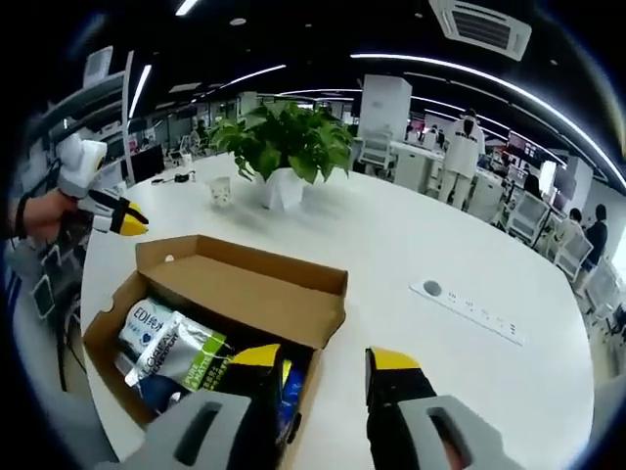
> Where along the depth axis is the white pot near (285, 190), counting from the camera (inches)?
21.3 in.
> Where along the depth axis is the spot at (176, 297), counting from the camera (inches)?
8.0 in.
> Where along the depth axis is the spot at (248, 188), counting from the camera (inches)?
27.9 in.
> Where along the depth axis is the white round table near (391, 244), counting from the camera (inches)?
18.7 in.
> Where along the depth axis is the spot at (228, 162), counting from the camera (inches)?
43.5 in.
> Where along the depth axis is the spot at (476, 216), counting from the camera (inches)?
90.5 in.
